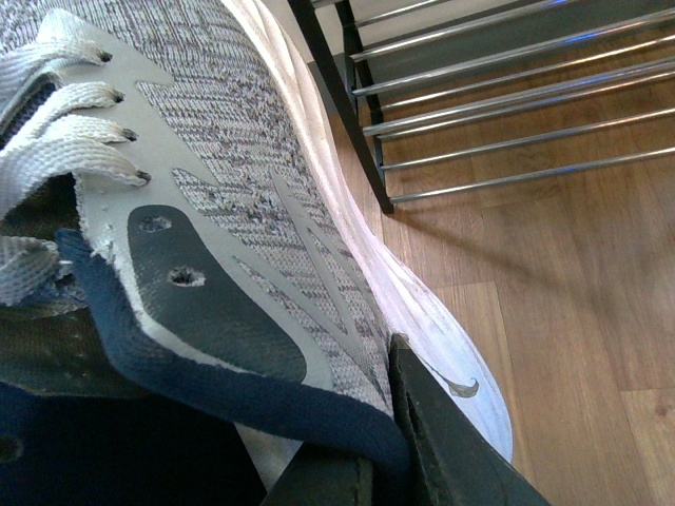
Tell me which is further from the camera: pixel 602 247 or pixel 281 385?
pixel 602 247

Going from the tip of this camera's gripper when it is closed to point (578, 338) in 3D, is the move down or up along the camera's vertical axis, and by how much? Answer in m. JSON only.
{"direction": "down", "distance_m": 0.090}

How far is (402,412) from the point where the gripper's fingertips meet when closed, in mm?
30

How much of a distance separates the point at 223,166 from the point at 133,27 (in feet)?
0.169

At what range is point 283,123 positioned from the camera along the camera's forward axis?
112 mm

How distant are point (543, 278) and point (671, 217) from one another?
0.185m

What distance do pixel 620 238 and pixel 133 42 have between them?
2.181 ft

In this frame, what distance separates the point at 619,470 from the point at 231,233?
0.658 m

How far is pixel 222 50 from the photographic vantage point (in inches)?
4.41

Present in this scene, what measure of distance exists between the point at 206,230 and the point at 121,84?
0.150ft

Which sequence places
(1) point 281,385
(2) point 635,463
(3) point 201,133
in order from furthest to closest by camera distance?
(2) point 635,463 → (3) point 201,133 → (1) point 281,385

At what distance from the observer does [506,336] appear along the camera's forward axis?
0.611 m

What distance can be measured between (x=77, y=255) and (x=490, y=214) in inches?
25.55

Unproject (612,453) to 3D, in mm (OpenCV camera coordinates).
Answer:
(358, 254, 543)

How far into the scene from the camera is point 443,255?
2.152ft

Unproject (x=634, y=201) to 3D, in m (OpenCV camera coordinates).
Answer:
(0.423, -0.082, 0.593)

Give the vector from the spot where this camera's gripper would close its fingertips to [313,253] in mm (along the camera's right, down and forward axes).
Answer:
(-14, -22, -17)

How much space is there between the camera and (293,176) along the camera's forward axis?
0.100 m

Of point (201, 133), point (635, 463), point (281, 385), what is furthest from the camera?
point (635, 463)

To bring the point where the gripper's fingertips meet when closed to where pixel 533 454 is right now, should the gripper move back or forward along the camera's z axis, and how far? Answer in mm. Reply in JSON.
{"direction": "forward", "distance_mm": 469}

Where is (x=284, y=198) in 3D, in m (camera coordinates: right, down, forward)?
(-0.011, -0.013, 0.091)

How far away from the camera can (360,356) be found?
0.240 feet

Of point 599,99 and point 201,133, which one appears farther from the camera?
point 599,99

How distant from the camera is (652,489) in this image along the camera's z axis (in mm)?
519

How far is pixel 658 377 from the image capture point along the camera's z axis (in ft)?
1.793

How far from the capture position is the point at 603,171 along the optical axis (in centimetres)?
61.2
